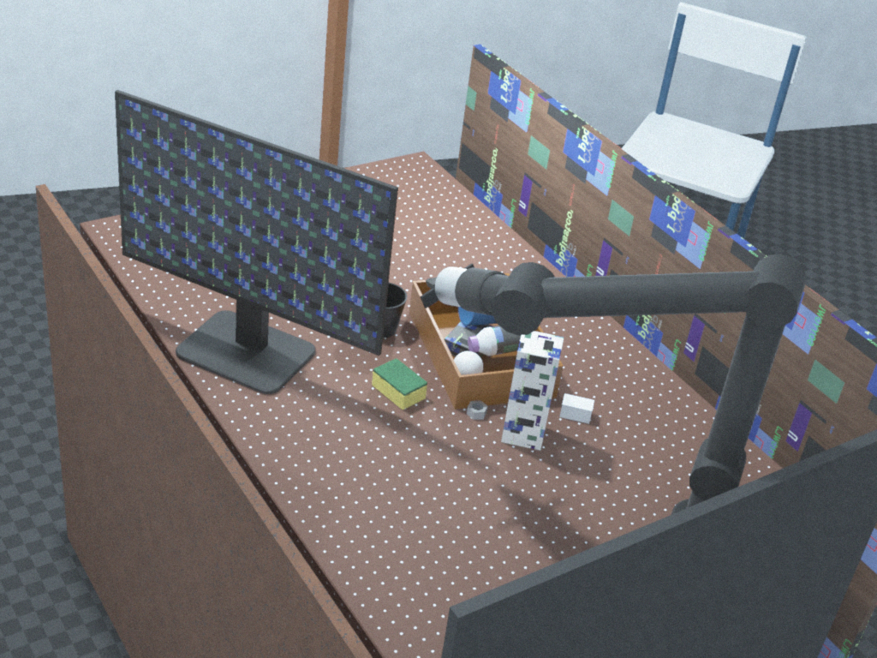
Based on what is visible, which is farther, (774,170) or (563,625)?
(774,170)

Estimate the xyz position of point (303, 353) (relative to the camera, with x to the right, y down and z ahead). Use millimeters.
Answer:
(-251, 45, 2382)

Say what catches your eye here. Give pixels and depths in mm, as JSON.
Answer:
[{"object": "nut", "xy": [480, 410], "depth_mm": 2293}, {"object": "box", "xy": [532, 389], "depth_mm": 2176}]

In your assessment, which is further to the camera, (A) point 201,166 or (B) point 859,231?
(B) point 859,231

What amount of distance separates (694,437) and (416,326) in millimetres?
572

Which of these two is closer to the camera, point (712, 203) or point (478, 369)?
point (478, 369)

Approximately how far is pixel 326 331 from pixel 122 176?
0.460 meters

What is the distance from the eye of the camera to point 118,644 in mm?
2928

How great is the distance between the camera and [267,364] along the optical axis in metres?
2.344

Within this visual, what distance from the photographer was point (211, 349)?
2.363 meters

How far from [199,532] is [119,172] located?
2.143 ft

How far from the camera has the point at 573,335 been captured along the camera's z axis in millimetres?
2536

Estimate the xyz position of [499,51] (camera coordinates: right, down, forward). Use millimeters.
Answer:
(225, -1019, 4710)

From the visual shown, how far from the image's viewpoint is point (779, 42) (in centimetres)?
408.4

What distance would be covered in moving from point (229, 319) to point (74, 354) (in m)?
0.416

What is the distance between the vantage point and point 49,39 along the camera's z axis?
4106mm

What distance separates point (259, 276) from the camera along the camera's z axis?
226.0 centimetres

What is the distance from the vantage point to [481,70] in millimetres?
2983
